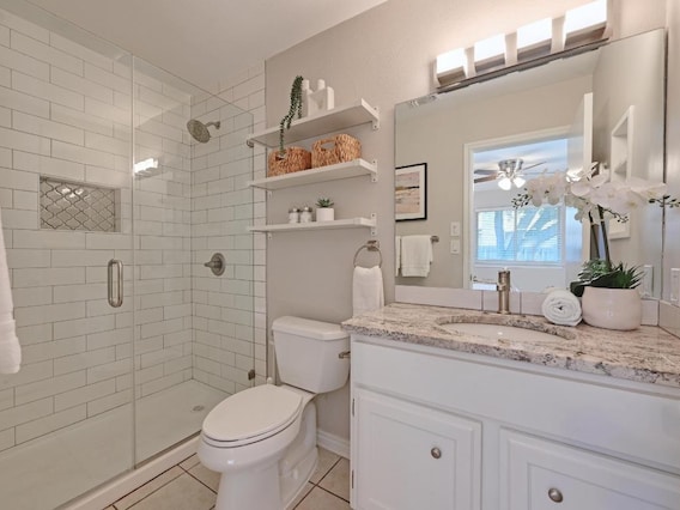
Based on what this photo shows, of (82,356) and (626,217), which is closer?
(626,217)

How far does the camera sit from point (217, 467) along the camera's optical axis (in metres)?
1.05

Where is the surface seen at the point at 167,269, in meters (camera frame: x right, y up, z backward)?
(-1.20, -0.10, -1.98)

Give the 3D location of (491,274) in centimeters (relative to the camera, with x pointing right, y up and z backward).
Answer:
(65, -9, -133)

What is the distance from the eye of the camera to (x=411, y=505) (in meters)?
1.01

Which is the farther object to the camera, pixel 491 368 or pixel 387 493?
pixel 387 493

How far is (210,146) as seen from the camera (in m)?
2.05

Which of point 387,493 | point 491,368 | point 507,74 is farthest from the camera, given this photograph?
point 507,74

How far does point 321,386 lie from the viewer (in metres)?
1.48

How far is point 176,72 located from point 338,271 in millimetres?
1891

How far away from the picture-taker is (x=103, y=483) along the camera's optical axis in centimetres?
131

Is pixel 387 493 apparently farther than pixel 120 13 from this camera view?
No

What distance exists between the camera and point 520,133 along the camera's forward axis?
1.29m

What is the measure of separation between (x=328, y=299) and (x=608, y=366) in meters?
1.21

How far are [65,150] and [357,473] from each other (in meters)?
2.21

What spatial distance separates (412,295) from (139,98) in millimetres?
2009

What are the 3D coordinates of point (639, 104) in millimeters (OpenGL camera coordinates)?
(1058, 532, -1115)

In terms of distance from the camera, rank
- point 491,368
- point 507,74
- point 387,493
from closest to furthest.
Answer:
point 491,368
point 387,493
point 507,74

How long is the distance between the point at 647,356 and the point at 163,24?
252cm

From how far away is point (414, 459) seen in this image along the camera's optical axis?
3.25 feet

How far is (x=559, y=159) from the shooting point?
1232 millimetres

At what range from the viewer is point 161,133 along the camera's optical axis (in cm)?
188

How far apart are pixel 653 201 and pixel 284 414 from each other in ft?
4.96
